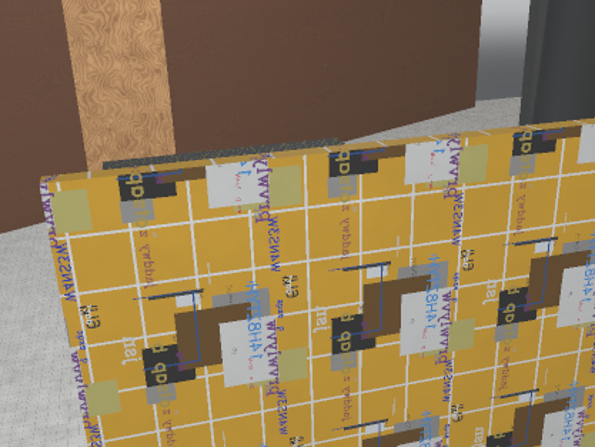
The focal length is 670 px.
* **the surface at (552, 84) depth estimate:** 69.5 centimeters.
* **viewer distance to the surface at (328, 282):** 55.2 centimeters.
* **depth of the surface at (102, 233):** 48.6 centimeters.
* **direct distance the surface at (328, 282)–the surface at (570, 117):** 32.7 centimeters.
